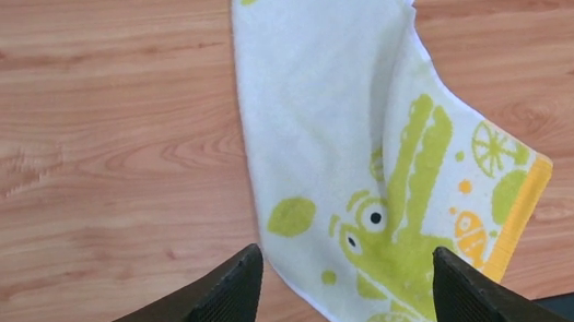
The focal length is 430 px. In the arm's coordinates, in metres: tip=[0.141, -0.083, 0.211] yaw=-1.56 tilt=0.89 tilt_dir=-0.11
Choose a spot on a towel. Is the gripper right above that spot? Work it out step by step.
Towel: at (376, 170)
Going straight down, the gripper lands at: (316, 231)
Error right in the picture ≈ 0.050 m
Error up in the picture ≈ 0.050 m
Picture right, in the arm's axes = (cos(yaw), sin(yaw)) = (cos(-1.56), sin(-1.56)) = (0.011, -1.000)
Picture up, in the arm's axes = (-sin(yaw), cos(yaw)) = (1.000, 0.011)
Move = error right × picture right + error up × picture up = 0.050 × (0.011, -1.000) + 0.050 × (1.000, 0.011) = (0.051, -0.049) m
Goal = tip + move = (0.141, -0.083) + (0.051, -0.049) = (0.192, -0.132) m
Distance to move = √(0.051² + (-0.049)²) = 0.071 m
Lined up (within 0.02 m)? 0.071 ≥ 0.02, so no
